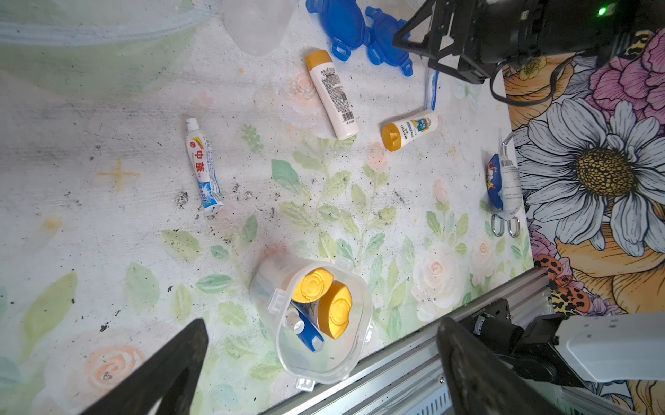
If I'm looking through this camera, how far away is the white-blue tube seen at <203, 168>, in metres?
0.252m from the camera.
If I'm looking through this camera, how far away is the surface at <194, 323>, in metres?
0.089m from the camera.
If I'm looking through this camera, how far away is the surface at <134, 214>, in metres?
0.235m from the camera.
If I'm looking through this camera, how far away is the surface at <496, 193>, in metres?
0.504m from the camera.
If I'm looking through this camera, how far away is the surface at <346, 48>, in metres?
0.367m from the camera.
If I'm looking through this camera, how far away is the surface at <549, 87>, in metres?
0.573m from the camera.
